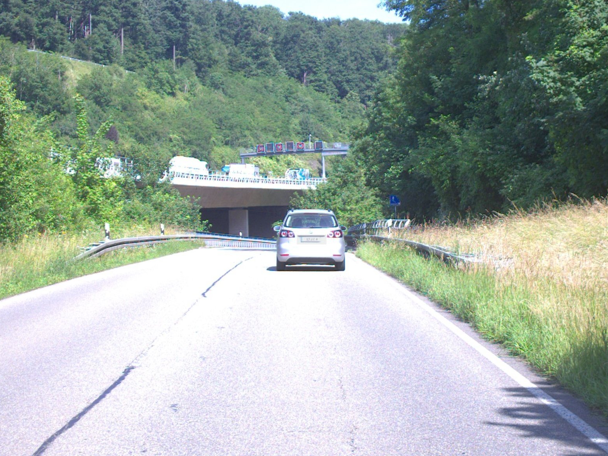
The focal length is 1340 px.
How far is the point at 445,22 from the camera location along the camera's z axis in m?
69.2

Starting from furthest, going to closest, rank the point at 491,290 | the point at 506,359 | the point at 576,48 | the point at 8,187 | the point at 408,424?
the point at 576,48 → the point at 8,187 → the point at 491,290 → the point at 506,359 → the point at 408,424

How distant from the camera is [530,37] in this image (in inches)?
1787

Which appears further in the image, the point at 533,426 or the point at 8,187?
the point at 8,187

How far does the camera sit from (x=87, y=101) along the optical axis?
6264 cm

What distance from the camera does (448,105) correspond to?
6406 centimetres

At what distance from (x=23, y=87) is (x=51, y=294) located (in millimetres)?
4588

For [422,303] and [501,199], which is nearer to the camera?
[422,303]

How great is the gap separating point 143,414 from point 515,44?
149 feet

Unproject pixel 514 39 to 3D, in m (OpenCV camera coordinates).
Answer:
(8.48, -7.52, 53.93)

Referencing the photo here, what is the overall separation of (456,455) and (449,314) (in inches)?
429

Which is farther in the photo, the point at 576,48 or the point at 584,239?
the point at 576,48

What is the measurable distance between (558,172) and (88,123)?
1035 inches

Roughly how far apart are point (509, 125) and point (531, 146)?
4.48 feet

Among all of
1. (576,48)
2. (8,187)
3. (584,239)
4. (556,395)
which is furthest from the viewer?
(576,48)

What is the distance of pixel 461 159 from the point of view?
51.0 metres

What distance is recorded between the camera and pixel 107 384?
11613mm

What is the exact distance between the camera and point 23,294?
23.6 m

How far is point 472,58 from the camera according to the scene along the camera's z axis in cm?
6092

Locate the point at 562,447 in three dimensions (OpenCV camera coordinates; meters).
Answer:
(1.68, 1.42, 8.73)

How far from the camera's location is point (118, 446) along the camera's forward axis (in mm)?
8672

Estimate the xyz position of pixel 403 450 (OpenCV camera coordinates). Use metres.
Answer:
(0.64, 1.42, 8.59)

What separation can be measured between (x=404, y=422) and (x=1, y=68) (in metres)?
17.7
